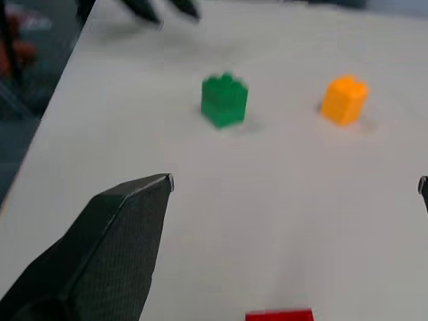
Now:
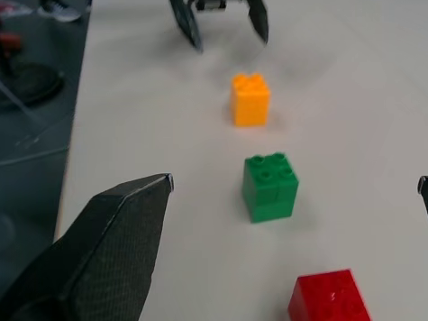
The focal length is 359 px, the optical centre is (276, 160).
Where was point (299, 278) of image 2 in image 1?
[247, 316]
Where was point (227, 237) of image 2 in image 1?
[183, 261]
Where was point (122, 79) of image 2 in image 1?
[105, 86]
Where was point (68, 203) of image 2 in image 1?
[13, 211]
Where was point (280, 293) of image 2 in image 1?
out of view
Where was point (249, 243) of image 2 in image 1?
[206, 270]
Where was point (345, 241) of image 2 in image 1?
[317, 275]
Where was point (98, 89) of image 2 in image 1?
[77, 94]
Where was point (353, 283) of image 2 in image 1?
out of view
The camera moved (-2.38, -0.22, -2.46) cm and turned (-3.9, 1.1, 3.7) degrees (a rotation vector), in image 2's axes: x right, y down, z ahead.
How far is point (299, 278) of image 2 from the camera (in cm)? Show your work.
Same point in image 1: (247, 316)
Lens distortion: small
Corrected for the turn = (247, 316) rotated by (3.9, -1.1, -3.7) degrees = (250, 290)
Parallax in x = 250 - 299 = -49 px
Pixels from centre = 250 - 276 = -26 px
Depth = (focal length * move right - pixels from centre * move ahead) / parallax = (359 * (-2.38) - (-26) * (-2.46)) / (-49) = (-854.42 - 63.96) / (-49) = -918.38 / (-49) = 18.7 cm
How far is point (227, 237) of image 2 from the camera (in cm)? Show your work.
Same point in image 1: (183, 261)
Lens distortion: small
Corrected for the turn = (183, 261) rotated by (3.9, -1.1, -3.7) degrees = (183, 241)
Parallax in x = 183 - 227 = -44 px
Pixels from centre = 183 - 276 = -93 px
Depth = (focal length * move right - pixels from centre * move ahead) / parallax = (359 * (-2.38) - (-93) * (-2.46)) / (-44) = (-854.42 - 228.78) / (-44) = -1083.2 / (-44) = 24.6 cm
